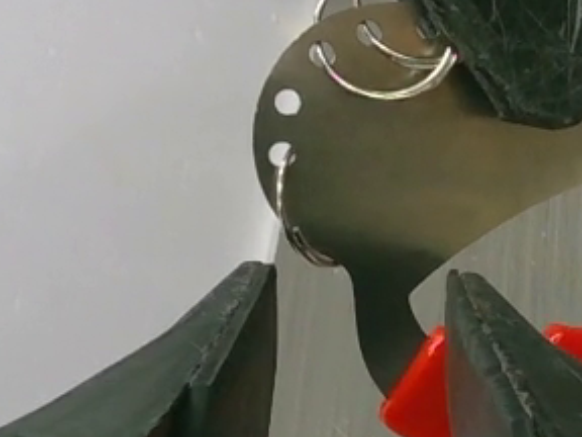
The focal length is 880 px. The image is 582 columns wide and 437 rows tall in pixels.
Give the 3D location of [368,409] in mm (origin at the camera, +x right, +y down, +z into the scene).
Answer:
(62, 147, 678)

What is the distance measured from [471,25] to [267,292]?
52 millimetres

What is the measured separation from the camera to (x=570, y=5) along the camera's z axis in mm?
134

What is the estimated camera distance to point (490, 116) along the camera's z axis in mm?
144

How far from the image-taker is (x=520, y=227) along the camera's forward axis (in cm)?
61.1

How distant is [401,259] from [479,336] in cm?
4.0

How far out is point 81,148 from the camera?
80.3cm

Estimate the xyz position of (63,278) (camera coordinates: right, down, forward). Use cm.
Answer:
(-19.3, 5.0, 77.4)

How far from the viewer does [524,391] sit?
8.9 centimetres

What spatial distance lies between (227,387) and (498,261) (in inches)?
21.29

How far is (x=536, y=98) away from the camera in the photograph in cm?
13.4

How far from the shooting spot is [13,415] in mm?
730

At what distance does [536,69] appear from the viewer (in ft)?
0.438

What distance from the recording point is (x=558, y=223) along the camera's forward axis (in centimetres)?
58.5

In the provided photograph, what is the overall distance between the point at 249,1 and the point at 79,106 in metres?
0.238

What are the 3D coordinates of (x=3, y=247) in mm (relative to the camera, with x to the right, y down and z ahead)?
(-236, 23, 749)
